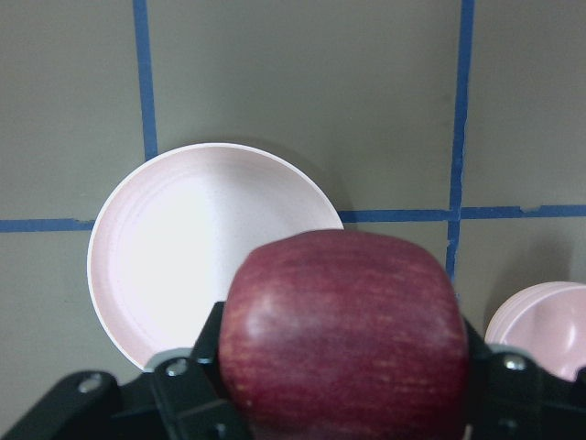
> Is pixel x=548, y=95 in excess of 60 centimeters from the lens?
no
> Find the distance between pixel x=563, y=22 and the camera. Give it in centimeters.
34 centimeters
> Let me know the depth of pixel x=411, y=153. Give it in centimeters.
35 centimeters
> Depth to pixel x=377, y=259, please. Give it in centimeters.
13 centimeters
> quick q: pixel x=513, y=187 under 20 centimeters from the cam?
no
